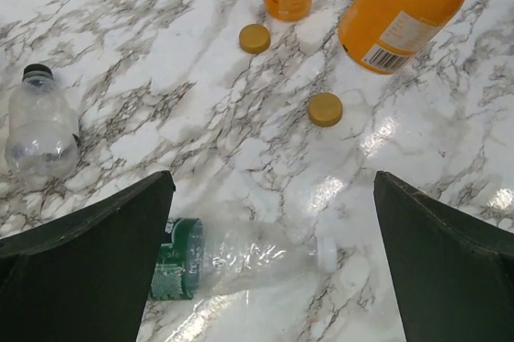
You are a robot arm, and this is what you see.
Input: If the left and right halves of the photo were swapped, would the green label at (178, 260) end up in the right half?
Output: yes
Input: If a hand at the photo's centre reaches for the green label at (178, 260), does it go right or left?
Output: left
Input: Swiping the dark cap at (37, 68) toward the gripper: right or left, from the camera's view?
Output: right
